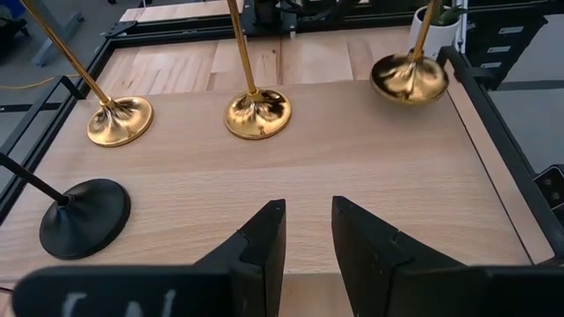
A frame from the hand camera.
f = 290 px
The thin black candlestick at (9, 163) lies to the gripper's left.
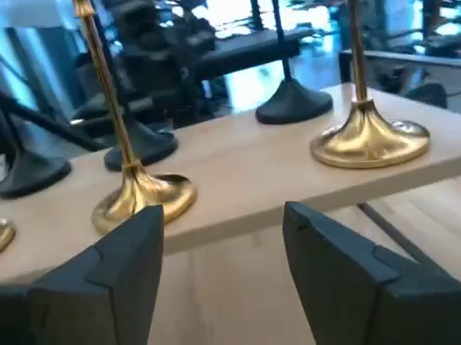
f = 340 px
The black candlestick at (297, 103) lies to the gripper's right.
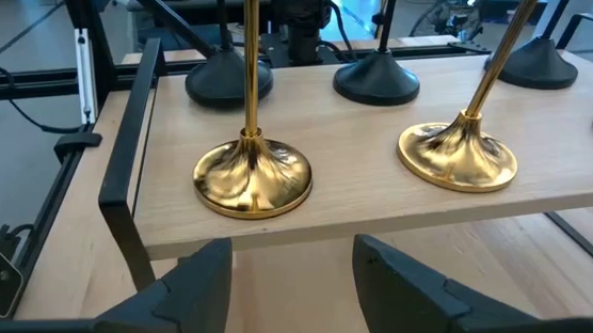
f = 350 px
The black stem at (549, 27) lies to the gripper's right.
